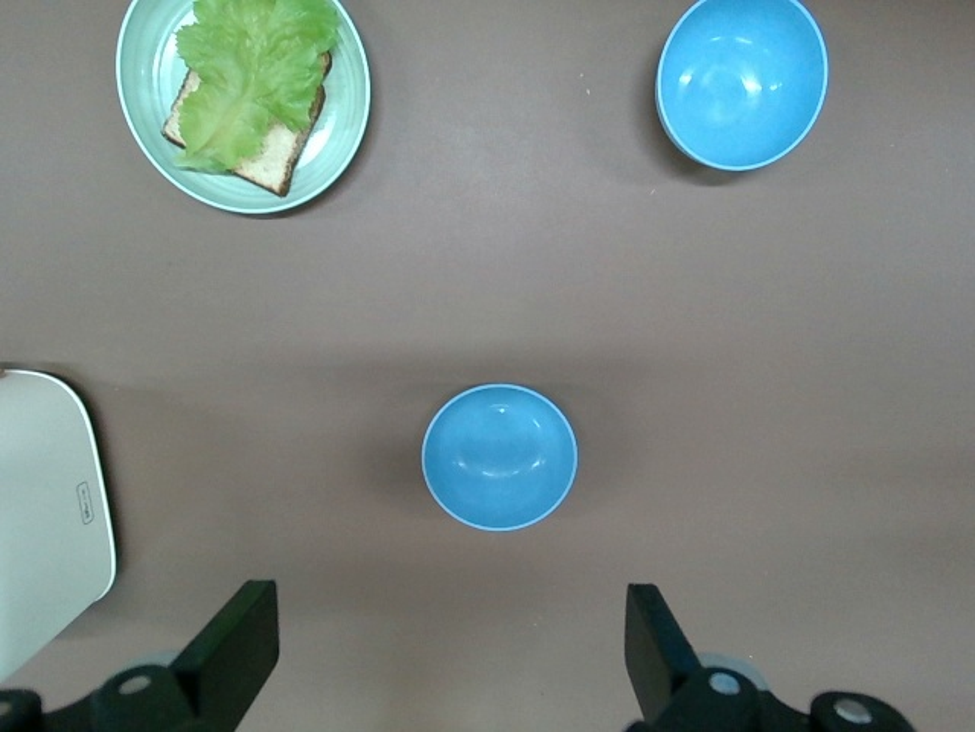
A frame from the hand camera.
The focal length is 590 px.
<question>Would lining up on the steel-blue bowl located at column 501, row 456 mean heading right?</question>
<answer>yes</answer>
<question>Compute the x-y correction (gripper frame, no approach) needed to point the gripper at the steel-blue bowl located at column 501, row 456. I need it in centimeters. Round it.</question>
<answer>right by 2 / down by 5</answer>
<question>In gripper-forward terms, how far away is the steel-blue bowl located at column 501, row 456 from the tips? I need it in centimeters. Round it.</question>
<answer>39</answer>
